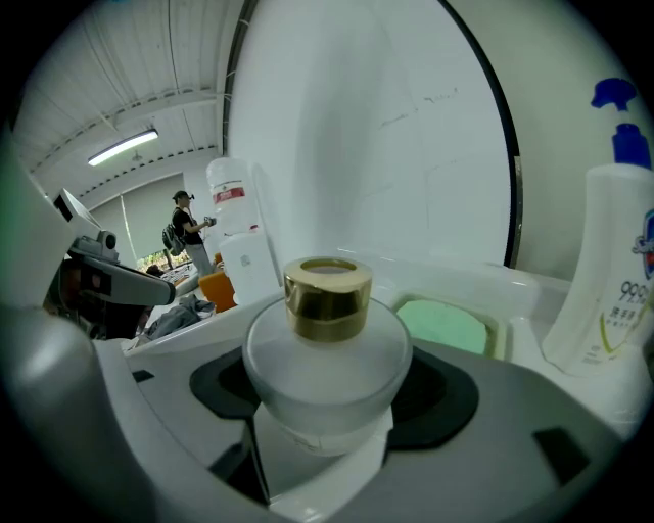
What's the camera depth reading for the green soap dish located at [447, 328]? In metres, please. 0.107 meters.
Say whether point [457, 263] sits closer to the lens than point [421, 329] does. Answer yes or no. No.
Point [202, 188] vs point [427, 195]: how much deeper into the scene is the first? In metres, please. 2.446 meters.
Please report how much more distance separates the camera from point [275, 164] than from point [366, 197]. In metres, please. 0.287 meters.
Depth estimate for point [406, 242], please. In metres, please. 0.210 meters.
